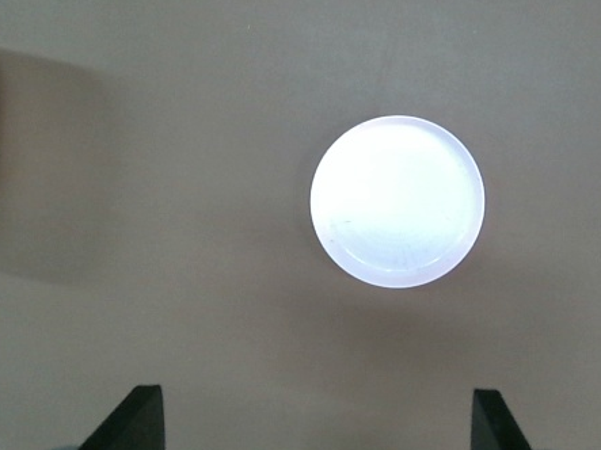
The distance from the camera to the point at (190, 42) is 0.585 m.
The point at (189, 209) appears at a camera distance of 0.617 m.
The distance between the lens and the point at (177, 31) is 0.586 m.
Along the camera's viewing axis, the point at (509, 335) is 0.571 m out.
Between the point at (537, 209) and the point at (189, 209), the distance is 0.389 m.
